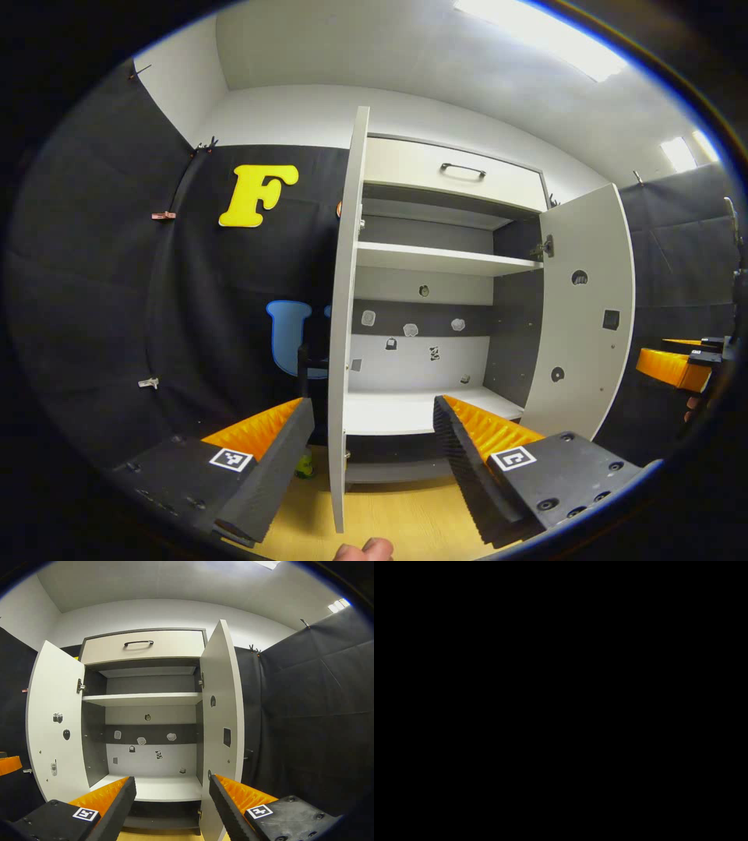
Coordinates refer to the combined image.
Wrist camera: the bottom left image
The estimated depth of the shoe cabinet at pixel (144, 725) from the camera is 24.2 centimetres.
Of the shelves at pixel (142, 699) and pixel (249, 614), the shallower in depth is the shelves at pixel (142, 699).
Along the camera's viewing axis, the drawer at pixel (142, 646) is 16.5 centimetres out.
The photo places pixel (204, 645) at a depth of 17.7 centimetres.
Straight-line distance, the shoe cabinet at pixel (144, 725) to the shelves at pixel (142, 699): 8.3 centimetres.
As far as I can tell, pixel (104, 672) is 20.5 centimetres from the camera.
